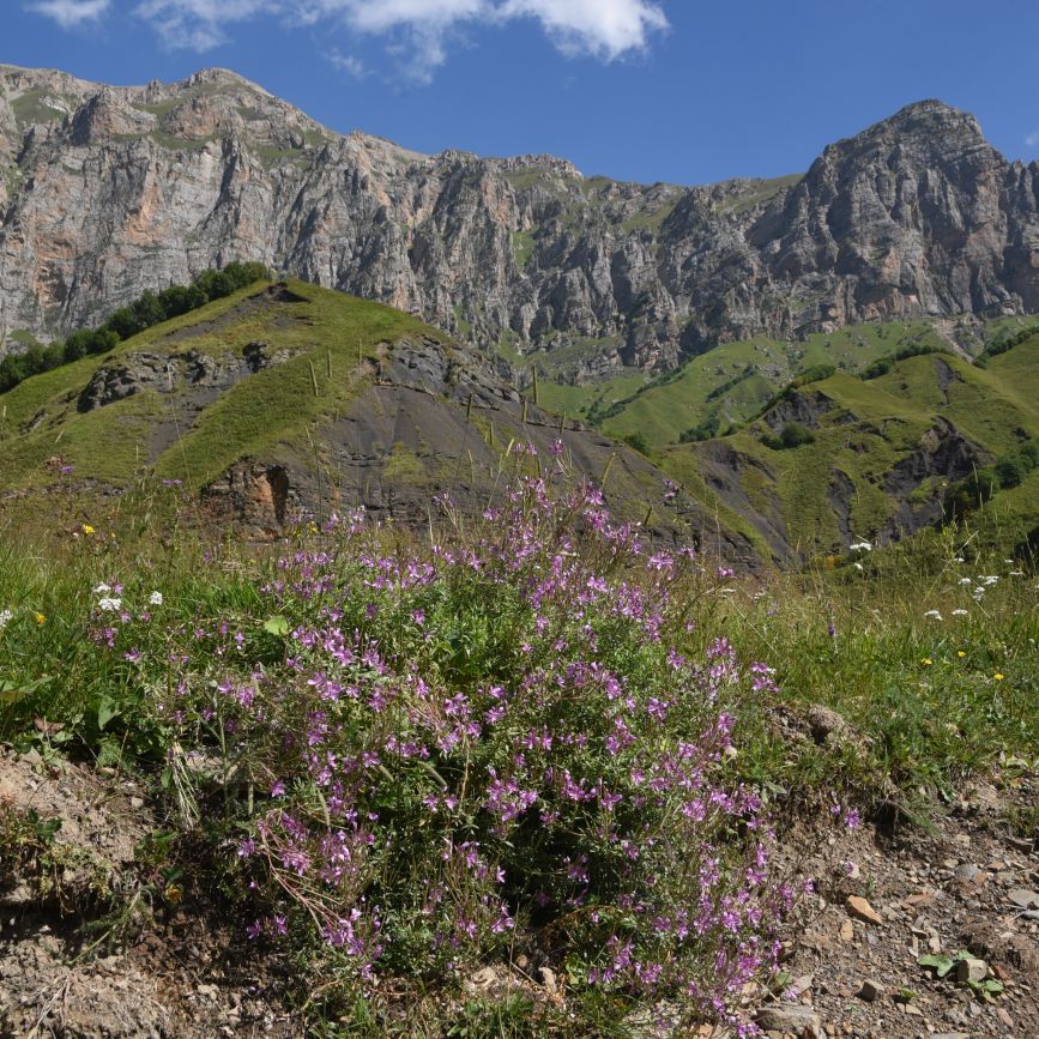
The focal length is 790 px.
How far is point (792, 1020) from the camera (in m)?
2.902
